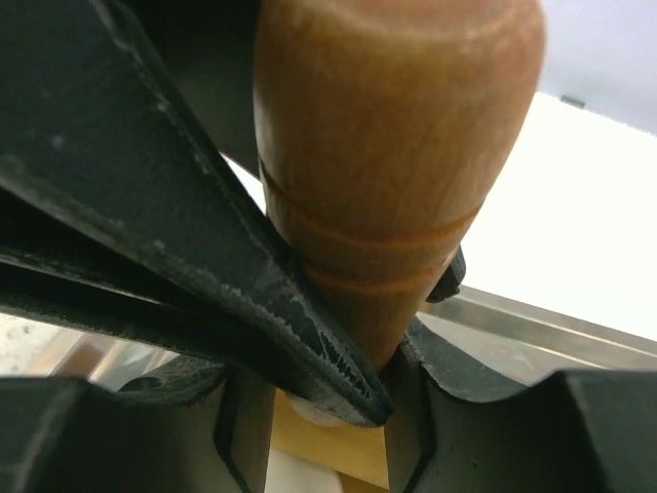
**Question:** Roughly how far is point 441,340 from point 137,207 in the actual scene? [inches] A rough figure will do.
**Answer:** roughly 3 in

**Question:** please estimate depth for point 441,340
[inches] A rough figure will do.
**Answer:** The camera is 4 in from point 441,340.

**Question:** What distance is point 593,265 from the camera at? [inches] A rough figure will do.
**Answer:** The depth is 10 in.

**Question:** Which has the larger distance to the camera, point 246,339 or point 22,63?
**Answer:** Point 246,339 is further away.

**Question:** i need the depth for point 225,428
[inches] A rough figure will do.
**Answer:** That's 3 in.

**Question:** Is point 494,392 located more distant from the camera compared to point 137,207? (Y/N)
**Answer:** Y

